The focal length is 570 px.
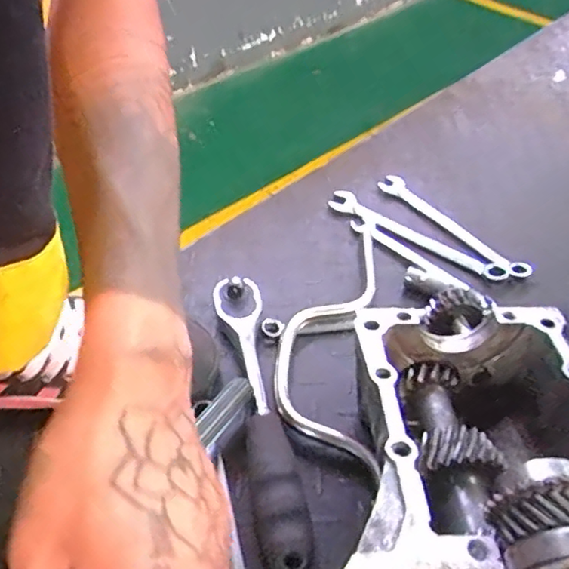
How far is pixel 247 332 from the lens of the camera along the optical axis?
1.517 feet

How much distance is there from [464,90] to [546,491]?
0.745 meters

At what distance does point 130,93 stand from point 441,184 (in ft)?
1.550

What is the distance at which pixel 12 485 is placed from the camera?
1.263 ft

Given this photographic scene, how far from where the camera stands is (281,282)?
1.763 ft

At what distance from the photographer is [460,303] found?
45.1cm

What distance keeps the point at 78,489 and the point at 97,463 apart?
0.011 m

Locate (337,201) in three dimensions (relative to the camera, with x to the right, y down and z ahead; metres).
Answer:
(0.058, -0.091, 0.628)

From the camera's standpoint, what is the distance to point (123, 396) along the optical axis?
23.3 cm

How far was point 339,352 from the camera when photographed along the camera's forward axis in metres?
0.491

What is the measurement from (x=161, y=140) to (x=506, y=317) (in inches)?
9.89

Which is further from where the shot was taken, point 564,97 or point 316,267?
point 564,97

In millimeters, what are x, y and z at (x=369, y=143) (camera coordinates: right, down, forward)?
(106, -177, 719)

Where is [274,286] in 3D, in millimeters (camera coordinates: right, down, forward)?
(-9, 2, 531)

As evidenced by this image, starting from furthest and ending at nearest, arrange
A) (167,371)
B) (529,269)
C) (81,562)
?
(529,269)
(167,371)
(81,562)

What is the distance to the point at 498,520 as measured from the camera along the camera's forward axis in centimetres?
26.1

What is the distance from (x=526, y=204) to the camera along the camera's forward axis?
856mm

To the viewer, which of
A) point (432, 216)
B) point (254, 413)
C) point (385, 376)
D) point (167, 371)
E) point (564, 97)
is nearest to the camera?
point (167, 371)

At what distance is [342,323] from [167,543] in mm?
304

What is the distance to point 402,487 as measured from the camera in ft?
0.927

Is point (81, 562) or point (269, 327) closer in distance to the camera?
point (81, 562)

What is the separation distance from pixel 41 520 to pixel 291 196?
0.466 metres
